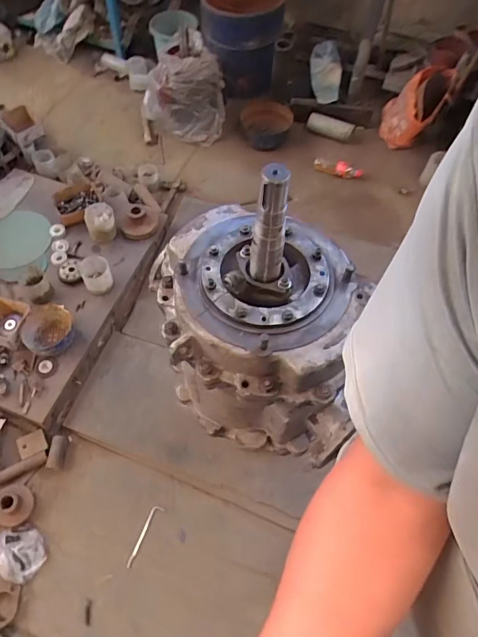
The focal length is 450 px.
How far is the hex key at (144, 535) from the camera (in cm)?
134.8
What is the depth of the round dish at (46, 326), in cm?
153.7
